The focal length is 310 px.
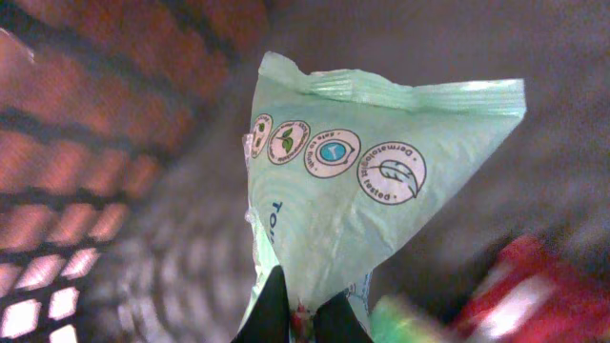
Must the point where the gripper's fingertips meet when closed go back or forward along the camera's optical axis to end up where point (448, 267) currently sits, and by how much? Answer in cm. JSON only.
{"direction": "forward", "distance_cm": 7.8}

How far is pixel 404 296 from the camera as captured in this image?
17.8cm

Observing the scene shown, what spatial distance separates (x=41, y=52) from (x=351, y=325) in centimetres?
12.9

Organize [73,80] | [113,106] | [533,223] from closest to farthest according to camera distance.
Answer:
[73,80], [113,106], [533,223]

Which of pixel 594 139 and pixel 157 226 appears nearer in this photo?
pixel 594 139

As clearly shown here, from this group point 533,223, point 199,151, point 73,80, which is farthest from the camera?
point 199,151

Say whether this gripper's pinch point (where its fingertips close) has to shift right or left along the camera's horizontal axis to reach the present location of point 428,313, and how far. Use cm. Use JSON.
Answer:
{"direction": "right", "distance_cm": 7.0}

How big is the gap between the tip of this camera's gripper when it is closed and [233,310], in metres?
0.126

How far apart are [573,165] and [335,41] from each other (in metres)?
0.146

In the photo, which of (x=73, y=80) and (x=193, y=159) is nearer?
(x=73, y=80)

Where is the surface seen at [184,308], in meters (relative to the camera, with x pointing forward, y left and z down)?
(0.205, 0.082, 0.091)

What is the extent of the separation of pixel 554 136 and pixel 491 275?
8.1 centimetres

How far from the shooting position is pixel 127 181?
6.97 inches

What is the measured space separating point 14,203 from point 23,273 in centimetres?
5.7

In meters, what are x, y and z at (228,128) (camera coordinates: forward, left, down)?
(0.198, 0.050, -0.028)

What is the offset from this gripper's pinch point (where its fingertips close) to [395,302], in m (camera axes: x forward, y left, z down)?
(0.081, -0.052, 0.041)

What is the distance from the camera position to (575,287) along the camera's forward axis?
5.93 inches

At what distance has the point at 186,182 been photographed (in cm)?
20.2

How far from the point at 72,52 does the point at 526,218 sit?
0.221 meters

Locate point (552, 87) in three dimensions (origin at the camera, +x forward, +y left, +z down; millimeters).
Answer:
(163, -131, -45)

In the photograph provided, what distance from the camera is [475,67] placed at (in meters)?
0.171

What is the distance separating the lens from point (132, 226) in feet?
0.666

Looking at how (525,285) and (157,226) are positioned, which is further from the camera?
(157,226)

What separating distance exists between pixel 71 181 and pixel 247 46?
116 millimetres

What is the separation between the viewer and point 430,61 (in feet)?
0.577

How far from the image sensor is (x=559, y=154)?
0.530 feet

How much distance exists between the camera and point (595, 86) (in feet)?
0.520
